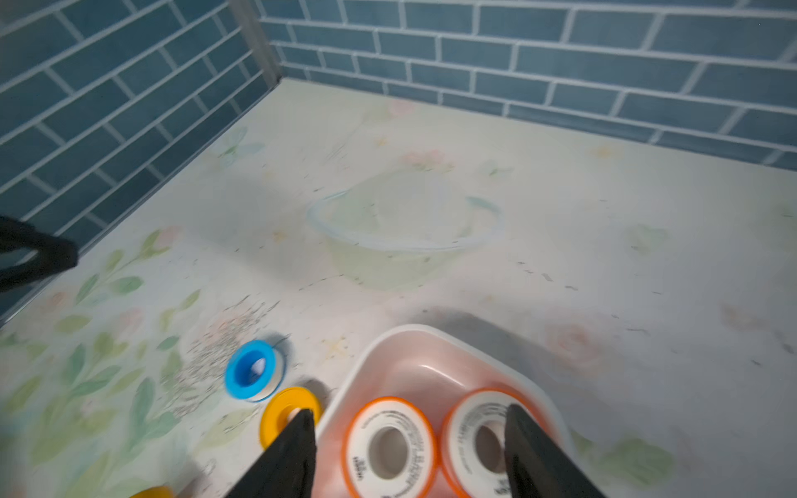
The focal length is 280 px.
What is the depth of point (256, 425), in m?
0.281
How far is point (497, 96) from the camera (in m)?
0.482
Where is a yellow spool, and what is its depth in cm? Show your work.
Pixel: (294, 398)
Edge pixels: (260, 425), (317, 399)
Size in pixels = sqrt((317 - 260)^2 + (425 - 399)^2) = 63 px
True size ≈ 5.7 cm
Depth = focal length * true size / size in pixels = 280 * 5.7 / 63 = 25.3 cm
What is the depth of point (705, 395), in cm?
24.2
